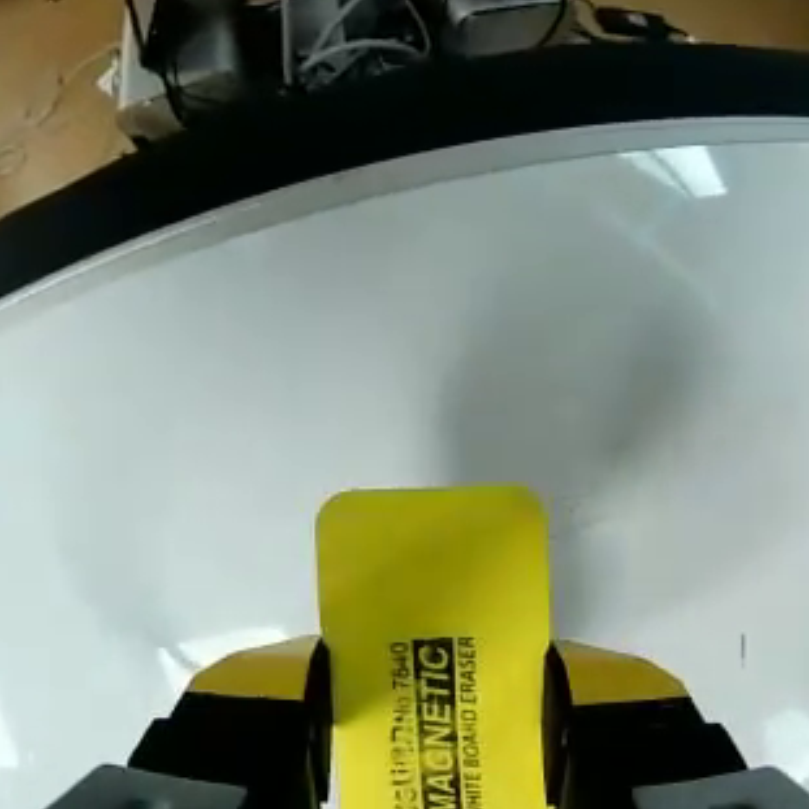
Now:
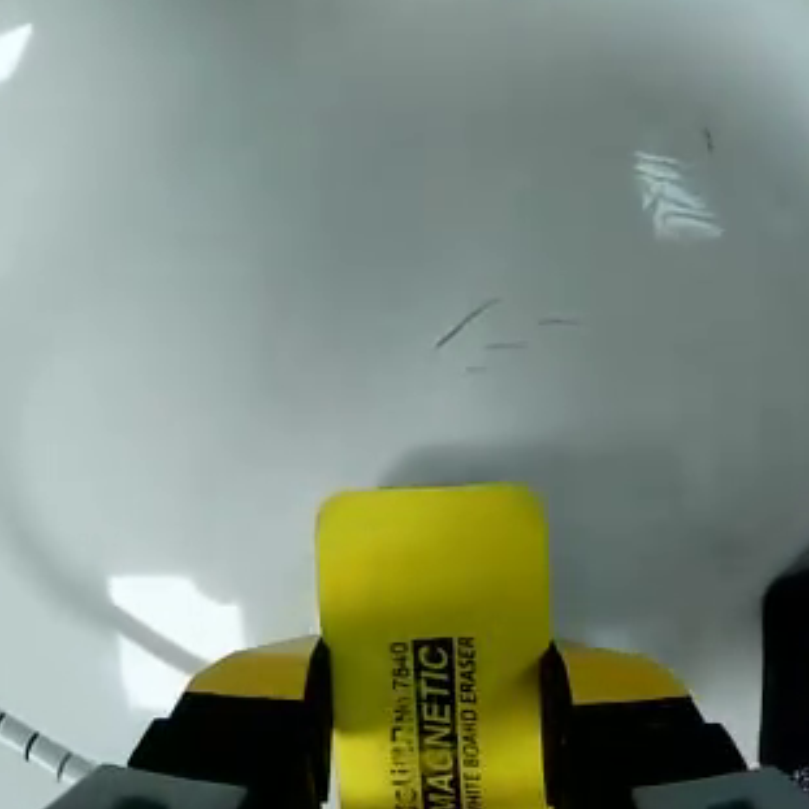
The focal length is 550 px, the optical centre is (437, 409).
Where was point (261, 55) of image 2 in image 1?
hidden
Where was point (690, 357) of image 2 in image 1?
out of view
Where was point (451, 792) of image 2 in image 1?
moved
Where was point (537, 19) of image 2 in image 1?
[595, 559]
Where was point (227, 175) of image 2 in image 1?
hidden
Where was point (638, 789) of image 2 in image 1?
on the gripper
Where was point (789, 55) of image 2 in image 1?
out of view
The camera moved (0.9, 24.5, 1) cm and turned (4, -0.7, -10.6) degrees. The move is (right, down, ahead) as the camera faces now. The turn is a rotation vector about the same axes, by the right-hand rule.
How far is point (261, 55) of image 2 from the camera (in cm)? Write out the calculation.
Same point in image 1: hidden, so can't triangulate
Depth by eye: about 17.5 cm
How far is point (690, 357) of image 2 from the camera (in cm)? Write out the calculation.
Same point in image 1: out of view, so can't triangulate
Depth by eye: about 16.0 cm
